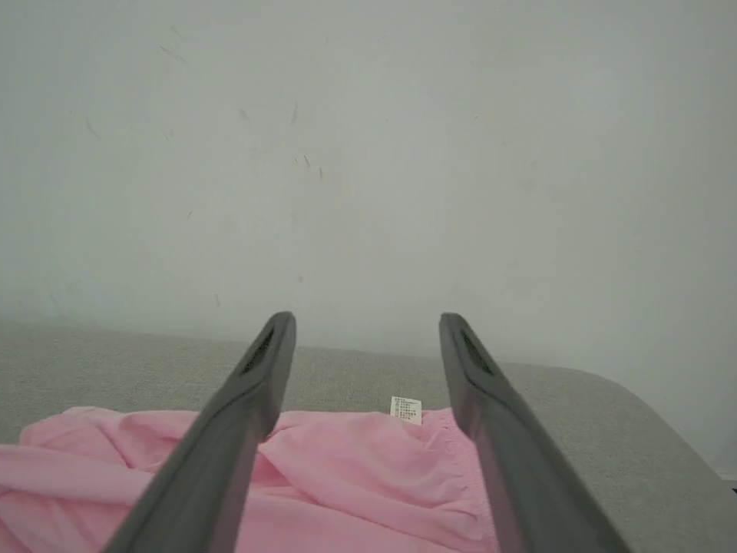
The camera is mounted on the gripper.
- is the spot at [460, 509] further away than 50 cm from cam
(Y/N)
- N
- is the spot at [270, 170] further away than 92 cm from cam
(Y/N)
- N
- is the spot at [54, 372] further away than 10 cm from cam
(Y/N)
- Y
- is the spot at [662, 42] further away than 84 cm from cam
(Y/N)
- N
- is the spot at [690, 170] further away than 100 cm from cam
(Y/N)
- N
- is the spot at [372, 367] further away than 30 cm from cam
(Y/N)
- Y
